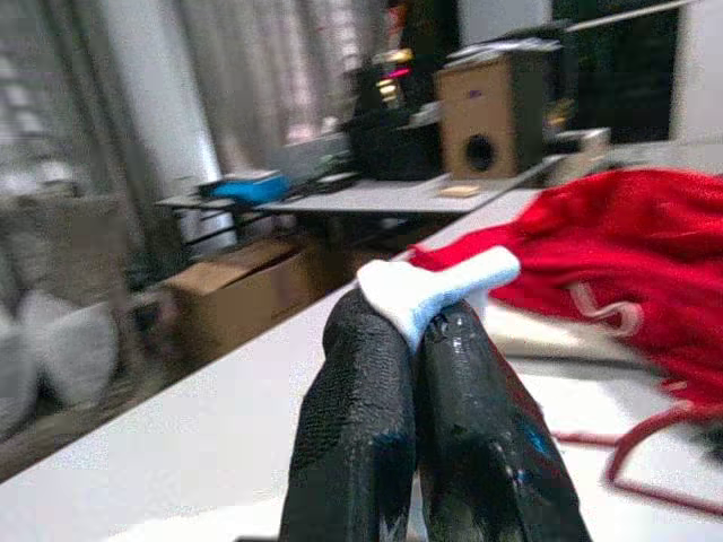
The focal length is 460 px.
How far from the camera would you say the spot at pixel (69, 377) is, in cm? 99.0
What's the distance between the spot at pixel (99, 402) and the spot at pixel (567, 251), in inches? 39.7
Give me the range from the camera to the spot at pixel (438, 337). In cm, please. 7.3
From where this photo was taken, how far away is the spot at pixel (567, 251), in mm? 534
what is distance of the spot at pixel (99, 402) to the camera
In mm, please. 1023
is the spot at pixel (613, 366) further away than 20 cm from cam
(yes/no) Yes
